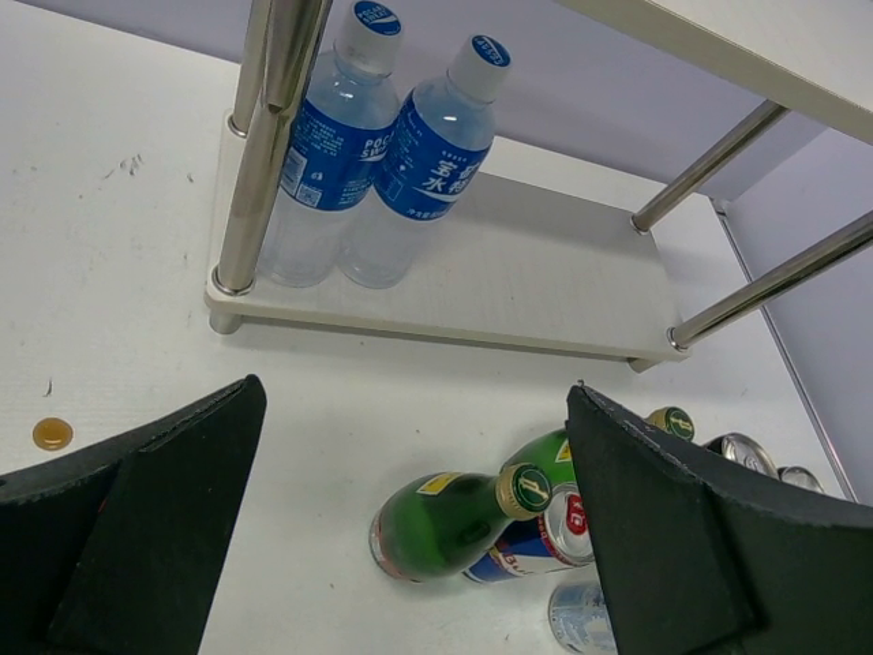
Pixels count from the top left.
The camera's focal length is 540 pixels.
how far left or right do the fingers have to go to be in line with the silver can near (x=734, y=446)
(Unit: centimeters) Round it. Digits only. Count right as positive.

24

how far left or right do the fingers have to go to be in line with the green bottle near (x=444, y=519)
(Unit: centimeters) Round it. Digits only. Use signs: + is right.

1

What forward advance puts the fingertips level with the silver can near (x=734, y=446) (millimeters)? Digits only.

119

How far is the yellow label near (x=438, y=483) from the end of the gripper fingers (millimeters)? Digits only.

210

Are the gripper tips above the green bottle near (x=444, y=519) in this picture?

yes

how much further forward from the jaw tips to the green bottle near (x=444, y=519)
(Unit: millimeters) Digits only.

36

